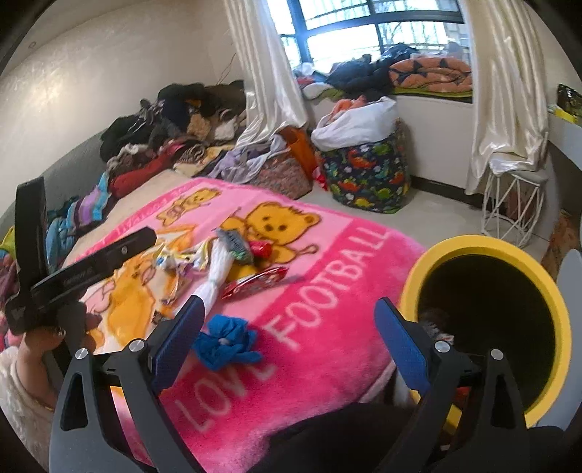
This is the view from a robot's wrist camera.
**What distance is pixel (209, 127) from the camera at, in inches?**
58.4 in.

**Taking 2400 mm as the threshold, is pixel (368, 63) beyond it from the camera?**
No.

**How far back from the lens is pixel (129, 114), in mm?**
1539 mm.

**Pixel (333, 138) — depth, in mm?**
1015 mm.

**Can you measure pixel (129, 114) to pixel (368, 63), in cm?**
218.2 cm.

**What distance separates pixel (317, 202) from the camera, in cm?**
145.9 cm.

